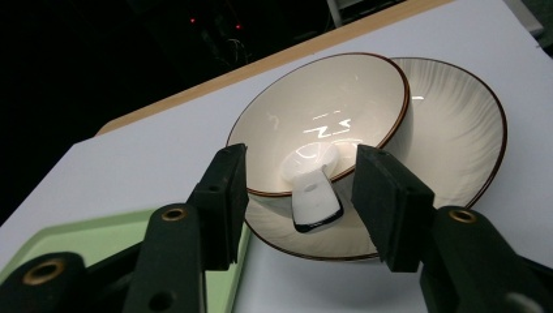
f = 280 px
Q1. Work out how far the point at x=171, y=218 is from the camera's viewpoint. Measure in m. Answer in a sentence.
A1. From where the picture was taken, the point at x=171, y=218 is about 0.070 metres away.

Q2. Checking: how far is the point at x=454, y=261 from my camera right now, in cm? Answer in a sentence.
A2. In this image, the depth of the point at x=454, y=261 is roughly 5.8 centimetres.

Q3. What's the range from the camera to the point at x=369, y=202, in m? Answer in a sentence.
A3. From where the picture was taken, the point at x=369, y=202 is about 0.092 metres away.

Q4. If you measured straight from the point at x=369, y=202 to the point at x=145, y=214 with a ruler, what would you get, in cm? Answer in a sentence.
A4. The real-world distance between the point at x=369, y=202 and the point at x=145, y=214 is approximately 26.5 centimetres.

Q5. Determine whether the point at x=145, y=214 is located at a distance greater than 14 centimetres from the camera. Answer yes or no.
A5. Yes.

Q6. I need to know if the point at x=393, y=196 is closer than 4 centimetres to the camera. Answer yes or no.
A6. No.

